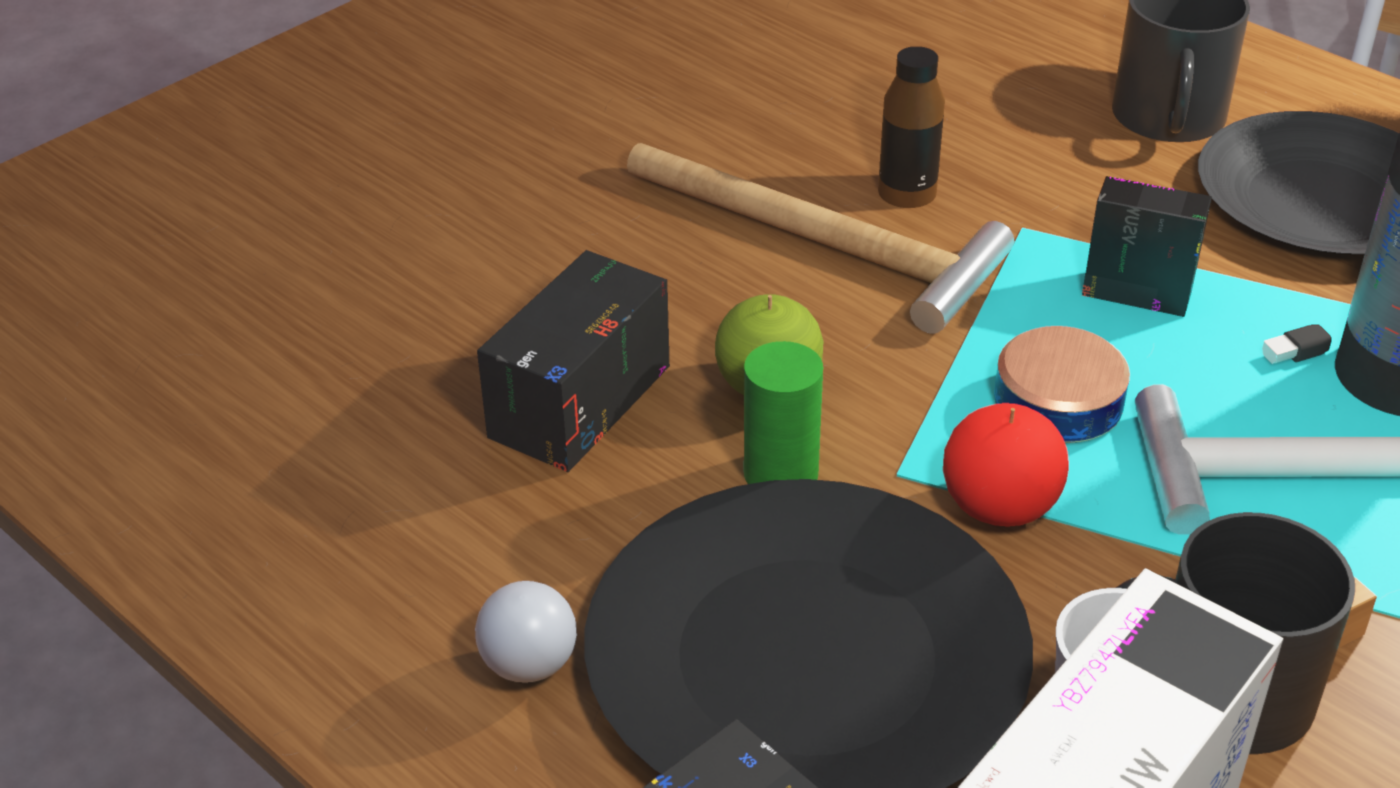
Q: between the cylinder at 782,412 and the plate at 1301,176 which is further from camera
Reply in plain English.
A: Between the plate at 1301,176 and the cylinder at 782,412, the one that lies farther from the camera is the plate.
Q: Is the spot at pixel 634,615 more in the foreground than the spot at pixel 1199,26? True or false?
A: True.
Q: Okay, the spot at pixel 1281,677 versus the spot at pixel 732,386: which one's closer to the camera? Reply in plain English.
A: In the comparison between the spot at pixel 1281,677 and the spot at pixel 732,386, the closer to the camera is the spot at pixel 1281,677.
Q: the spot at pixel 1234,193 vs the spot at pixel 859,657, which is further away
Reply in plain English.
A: Of the spot at pixel 1234,193 and the spot at pixel 859,657, the more remote from the camera is the spot at pixel 1234,193.
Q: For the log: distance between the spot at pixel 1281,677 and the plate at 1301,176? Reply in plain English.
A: A string stretched from the spot at pixel 1281,677 to the plate at 1301,176 would measure 57.1 centimetres.
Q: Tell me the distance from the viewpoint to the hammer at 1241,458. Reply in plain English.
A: The hammer at 1241,458 appears at a camera distance of 114.5 centimetres.
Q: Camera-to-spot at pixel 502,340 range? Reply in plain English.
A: The distance from the camera to the spot at pixel 502,340 comes out to 115.7 centimetres.
